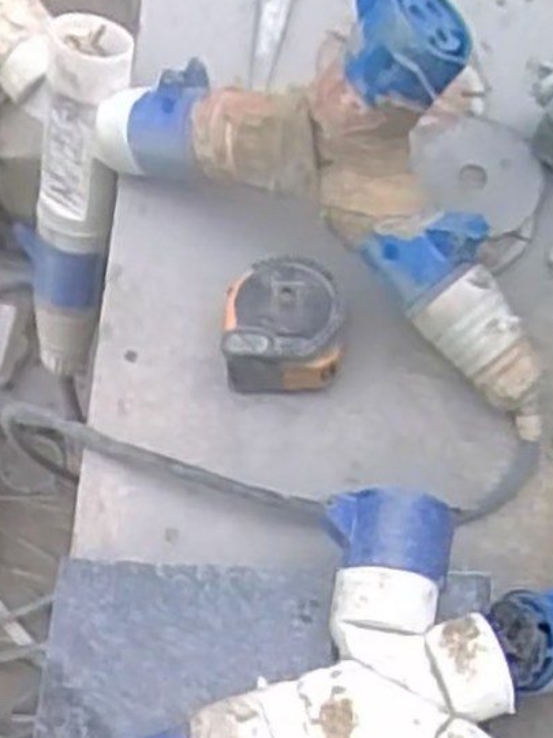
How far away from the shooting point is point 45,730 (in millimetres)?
490

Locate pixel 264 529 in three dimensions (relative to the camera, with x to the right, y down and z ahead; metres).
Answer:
(-0.007, 0.087, 0.561)

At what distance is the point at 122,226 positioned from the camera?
66.8 cm

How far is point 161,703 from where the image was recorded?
0.492 metres

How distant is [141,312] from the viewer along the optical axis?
634 millimetres

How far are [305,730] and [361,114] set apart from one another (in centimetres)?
29.5

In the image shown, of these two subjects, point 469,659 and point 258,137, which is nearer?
point 469,659

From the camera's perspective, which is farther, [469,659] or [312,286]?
[312,286]

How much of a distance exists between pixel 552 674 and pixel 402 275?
22.2 cm

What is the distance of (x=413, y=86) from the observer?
20.09 inches

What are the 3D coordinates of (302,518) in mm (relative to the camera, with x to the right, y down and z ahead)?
(14, 80, 557)

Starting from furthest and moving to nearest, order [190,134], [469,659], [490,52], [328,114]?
[490,52]
[190,134]
[328,114]
[469,659]

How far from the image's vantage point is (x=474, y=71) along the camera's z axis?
0.669m

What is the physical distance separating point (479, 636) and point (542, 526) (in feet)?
0.404

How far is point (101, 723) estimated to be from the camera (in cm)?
48.8

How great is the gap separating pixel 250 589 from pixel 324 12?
0.396 meters

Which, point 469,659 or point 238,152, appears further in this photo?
point 238,152

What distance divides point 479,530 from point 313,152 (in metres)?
0.217

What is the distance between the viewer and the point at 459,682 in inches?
17.34

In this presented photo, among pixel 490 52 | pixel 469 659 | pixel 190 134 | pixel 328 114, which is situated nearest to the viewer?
pixel 469 659

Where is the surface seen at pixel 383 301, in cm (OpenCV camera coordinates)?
(6.3, -3.8, 62.0)

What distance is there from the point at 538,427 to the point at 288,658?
187 millimetres

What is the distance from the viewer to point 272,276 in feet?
1.932
